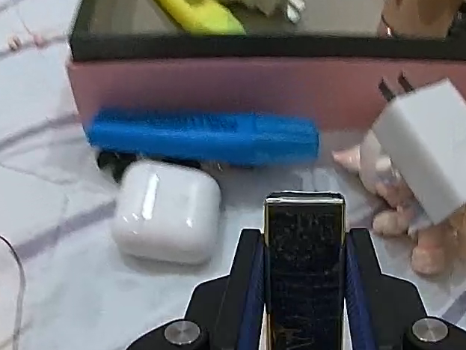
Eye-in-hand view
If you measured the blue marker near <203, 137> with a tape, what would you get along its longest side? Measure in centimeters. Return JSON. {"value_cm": 10}
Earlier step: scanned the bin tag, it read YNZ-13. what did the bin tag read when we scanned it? The bin tag read YNZ-13.
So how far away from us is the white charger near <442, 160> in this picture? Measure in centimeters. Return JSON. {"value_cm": 17}
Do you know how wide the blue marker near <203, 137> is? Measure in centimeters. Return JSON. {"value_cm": 2}
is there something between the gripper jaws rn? Yes, a dark rectangular item.
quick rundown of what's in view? A black gripper at the bottom has a dark, gold-edged rectangular item between its jaws. Ahead of it on a white surface with greyish streaks are a rounded white case, a blue marker and a white plug resting by a pinkish figure. Behind those is a pink box with a dark rim and a few things inside.
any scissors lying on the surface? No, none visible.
